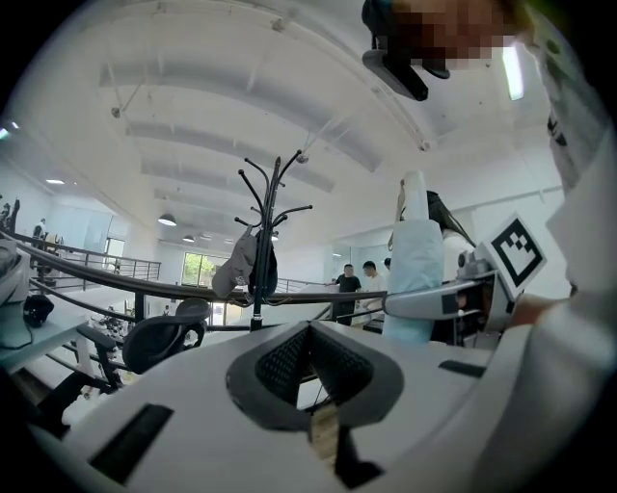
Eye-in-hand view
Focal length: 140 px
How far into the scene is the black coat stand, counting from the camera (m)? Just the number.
0.61

